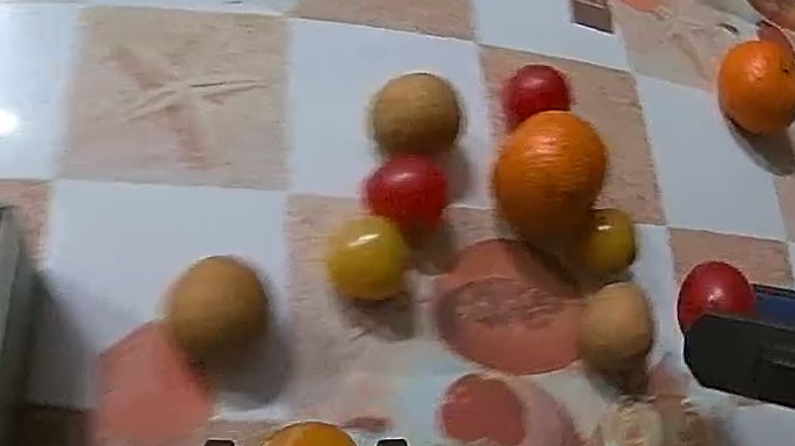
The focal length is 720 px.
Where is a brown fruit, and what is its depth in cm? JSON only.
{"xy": [413, 110], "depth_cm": 19.4}
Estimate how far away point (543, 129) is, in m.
0.188
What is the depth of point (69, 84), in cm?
20.0
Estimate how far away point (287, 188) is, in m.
0.202
